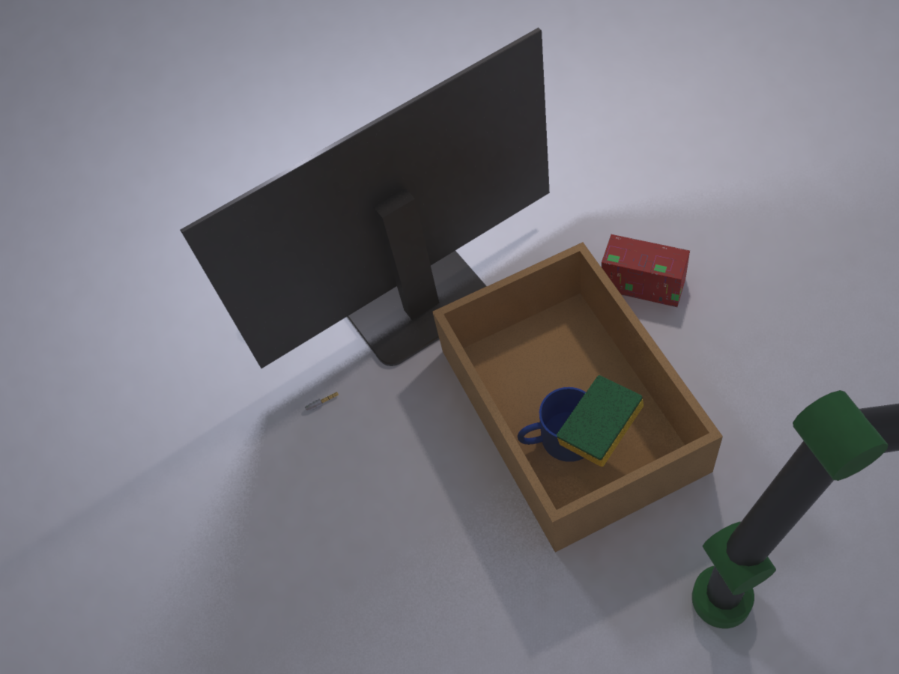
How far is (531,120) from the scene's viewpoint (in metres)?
1.428

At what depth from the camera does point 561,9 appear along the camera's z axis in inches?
76.35

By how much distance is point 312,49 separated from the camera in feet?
6.453

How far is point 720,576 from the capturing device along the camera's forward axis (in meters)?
1.161

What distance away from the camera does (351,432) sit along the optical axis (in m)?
1.488

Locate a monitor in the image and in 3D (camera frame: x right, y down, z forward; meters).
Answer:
[383,214], at (-0.093, -0.174, 1.348)

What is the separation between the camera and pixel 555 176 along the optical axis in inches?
67.33

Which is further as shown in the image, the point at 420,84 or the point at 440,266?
the point at 420,84

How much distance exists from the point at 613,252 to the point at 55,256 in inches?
40.09

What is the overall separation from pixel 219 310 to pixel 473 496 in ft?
1.867

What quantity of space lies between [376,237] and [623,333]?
0.402 m

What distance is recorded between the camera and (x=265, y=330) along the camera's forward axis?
141.7 centimetres

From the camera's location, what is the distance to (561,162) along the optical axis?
1726 millimetres

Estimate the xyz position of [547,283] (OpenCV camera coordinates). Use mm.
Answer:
(154, -85, 1501)

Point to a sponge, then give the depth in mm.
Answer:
(600, 420), 1321 mm

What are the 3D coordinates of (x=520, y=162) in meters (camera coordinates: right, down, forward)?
(0.111, -0.272, 1.485)

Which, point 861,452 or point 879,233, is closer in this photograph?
point 861,452

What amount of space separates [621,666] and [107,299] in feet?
3.492

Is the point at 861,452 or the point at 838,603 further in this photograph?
the point at 838,603
